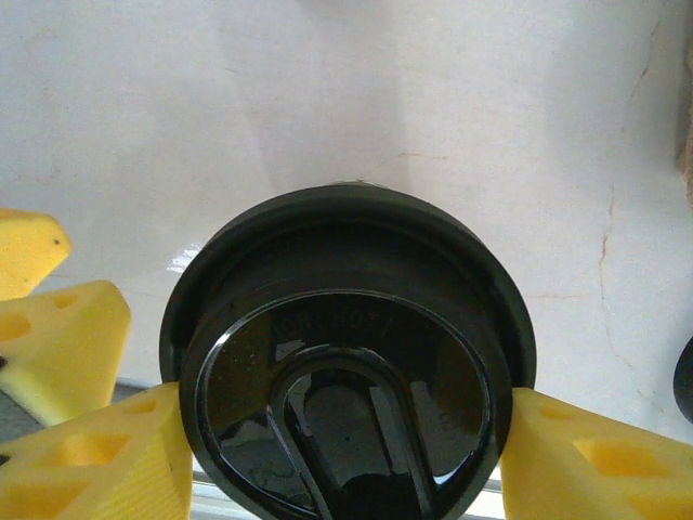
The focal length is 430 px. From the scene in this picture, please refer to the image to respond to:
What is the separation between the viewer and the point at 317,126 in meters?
0.183

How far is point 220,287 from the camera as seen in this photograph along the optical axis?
92mm

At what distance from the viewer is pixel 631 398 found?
0.224m

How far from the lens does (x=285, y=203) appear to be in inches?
3.52

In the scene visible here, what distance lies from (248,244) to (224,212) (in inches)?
4.47

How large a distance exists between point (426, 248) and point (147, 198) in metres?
0.154

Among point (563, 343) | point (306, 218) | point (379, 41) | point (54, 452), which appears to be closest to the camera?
point (54, 452)

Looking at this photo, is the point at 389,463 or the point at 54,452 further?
the point at 389,463

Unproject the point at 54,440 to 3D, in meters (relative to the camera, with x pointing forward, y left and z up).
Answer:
(0.070, 0.048, -0.030)

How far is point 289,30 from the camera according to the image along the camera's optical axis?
0.561 ft

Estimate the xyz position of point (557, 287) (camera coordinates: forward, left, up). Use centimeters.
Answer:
(20.4, -10.3, -1.3)

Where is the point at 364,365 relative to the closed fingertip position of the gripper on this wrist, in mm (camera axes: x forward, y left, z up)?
(-12, -2, 13)

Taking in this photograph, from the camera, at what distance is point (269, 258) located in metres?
0.087

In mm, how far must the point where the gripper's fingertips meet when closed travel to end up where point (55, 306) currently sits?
72

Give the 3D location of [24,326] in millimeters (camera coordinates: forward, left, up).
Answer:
(92, 70, -15)

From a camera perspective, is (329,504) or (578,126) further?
(578,126)

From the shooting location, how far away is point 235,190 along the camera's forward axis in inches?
7.63

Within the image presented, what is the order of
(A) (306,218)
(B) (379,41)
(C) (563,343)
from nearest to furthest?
1. (A) (306,218)
2. (B) (379,41)
3. (C) (563,343)

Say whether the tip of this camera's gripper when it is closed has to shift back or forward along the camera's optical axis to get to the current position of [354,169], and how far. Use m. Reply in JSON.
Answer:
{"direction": "forward", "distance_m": 0.095}

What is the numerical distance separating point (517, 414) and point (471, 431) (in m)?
0.010

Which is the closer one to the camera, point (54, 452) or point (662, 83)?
point (54, 452)

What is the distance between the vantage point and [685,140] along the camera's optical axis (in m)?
0.179

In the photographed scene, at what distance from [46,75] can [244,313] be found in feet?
0.566

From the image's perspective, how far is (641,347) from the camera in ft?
0.700

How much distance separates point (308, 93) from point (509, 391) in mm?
143

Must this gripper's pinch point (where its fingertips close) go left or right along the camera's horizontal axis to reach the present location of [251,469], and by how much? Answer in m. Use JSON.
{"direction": "left", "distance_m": 0.022}

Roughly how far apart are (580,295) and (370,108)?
13.4 cm
